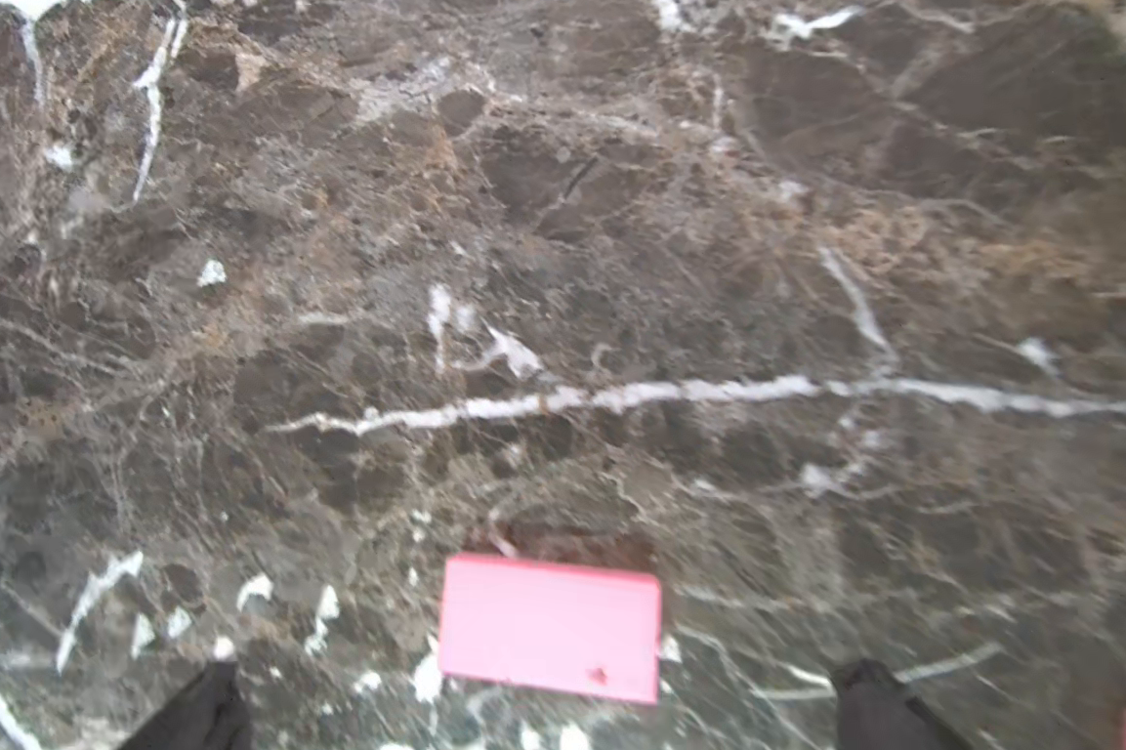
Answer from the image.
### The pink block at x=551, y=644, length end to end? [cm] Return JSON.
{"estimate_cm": 6.1}

